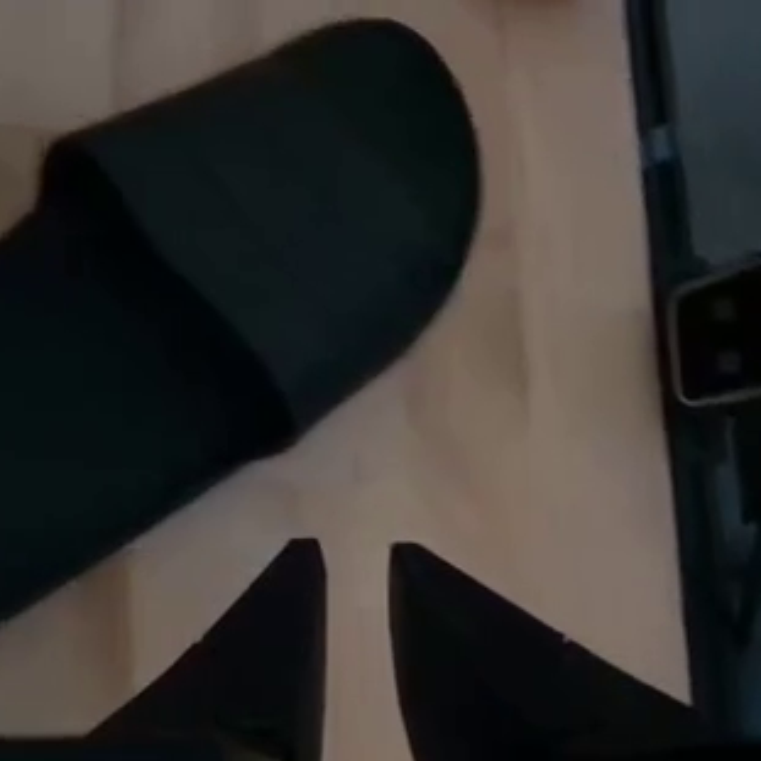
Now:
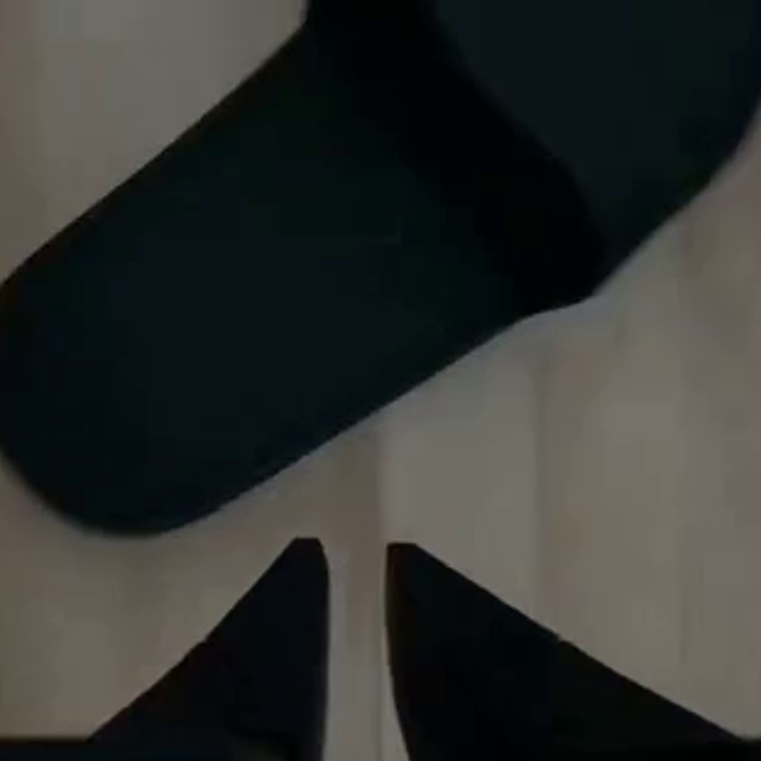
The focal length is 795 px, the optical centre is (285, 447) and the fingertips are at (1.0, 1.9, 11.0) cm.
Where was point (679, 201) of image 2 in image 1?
[382, 361]
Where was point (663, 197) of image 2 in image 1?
[364, 358]
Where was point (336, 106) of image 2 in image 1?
[70, 273]
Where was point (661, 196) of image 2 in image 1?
[363, 357]
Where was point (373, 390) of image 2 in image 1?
[103, 532]
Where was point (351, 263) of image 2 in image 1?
[81, 414]
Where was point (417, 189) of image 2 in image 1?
[144, 347]
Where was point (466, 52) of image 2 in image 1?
[161, 236]
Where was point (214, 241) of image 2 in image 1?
out of view
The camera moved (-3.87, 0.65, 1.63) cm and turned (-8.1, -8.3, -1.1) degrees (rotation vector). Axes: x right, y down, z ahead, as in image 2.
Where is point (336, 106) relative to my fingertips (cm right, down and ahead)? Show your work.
Same point in image 1: (70, 273)
Lens distortion: small
Without the rotation = (70, 273) rotated by (8.1, 8.3, 1.1) degrees = (188, 154)
Shift in x = 188 - 336 = -148 px
Pixels from centre = 188 - 285 = -97 px
Depth = (focal length * move right - pixels from centre * move ahead) / shift = (795 * (-3.87) - (-97) * 1.63) / (-148) = (-3076.65 - (-158.11)) / (-148) = -2918.54 / (-148) = 19.7 cm
Right of the camera = (x - centre x) * depth / focal length = (336 - 285) * 19.7 / 795 = 1.3 cm
Down from the camera = (y - centre y) * depth / focal length = (106 - 447) * 19.7 / 795 = -8.4 cm
Offset = (right, down, depth) - fingertips = (1.3, -8.4, 19.7) - (1.0, 1.9, 11.0) = (0.3, -10.3, 8.7) cm
Would the fingertips close on that exact spot? no
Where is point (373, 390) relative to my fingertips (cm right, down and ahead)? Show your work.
Same point in image 1: (103, 532)
Lens distortion: small
Without the rotation = (103, 532) rotated by (8.1, 8.3, 1.1) degrees = (221, 416)
Shift in x = 221 - 373 = -152 px
Pixels from centre = 221 - 285 = -64 px
Depth = (focal length * move right - pixels from centre * move ahead) / shift = (795 * (-3.87) - (-64) * 1.63) / (-152) = (-3076.65 - (-104.32)) / (-152) = -2972.33 / (-152) = 19.6 cm
Right of the camera = (x - centre x) * depth / focal length = (373 - 285) * 19.6 / 795 = 2.2 cm
Down from the camera = (y - centre y) * depth / focal length = (390 - 447) * 19.6 / 795 = -1.4 cm
Offset = (right, down, depth) - fingertips = (2.2, -1.4, 19.6) - (1.0, 1.9, 11.0) = (1.2, -3.3, 8.6) cm
Would the fingertips close on that exact spot? no
